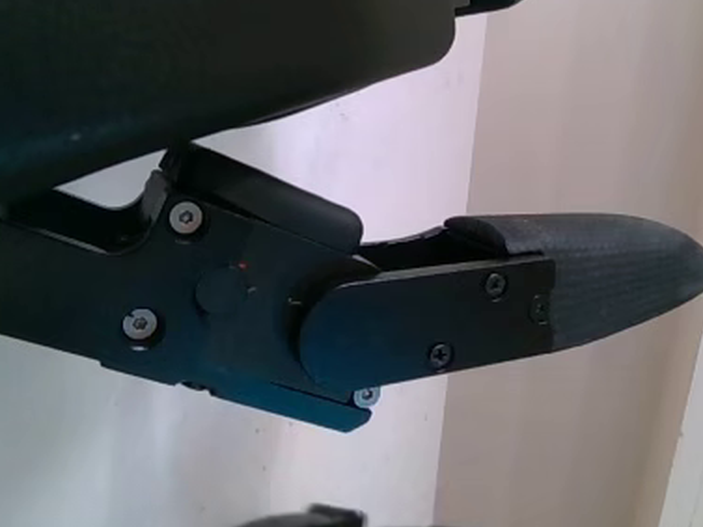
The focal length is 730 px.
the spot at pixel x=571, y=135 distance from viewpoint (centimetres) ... 63
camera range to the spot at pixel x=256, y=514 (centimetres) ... 33
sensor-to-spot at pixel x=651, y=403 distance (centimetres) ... 70
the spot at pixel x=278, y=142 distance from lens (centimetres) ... 29
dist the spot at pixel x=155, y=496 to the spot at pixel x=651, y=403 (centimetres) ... 58
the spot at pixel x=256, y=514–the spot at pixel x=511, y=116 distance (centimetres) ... 44
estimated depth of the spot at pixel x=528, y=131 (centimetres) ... 64
